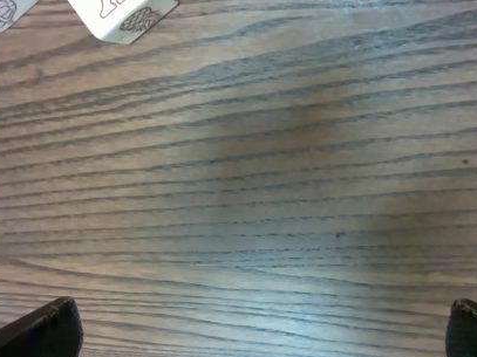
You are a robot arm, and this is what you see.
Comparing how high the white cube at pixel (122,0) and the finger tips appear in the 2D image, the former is higher.
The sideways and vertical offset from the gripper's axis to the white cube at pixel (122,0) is 5.2 centimeters to the left and 7.4 centimeters up.
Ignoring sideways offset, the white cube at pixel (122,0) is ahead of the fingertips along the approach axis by 8.2 centimeters.
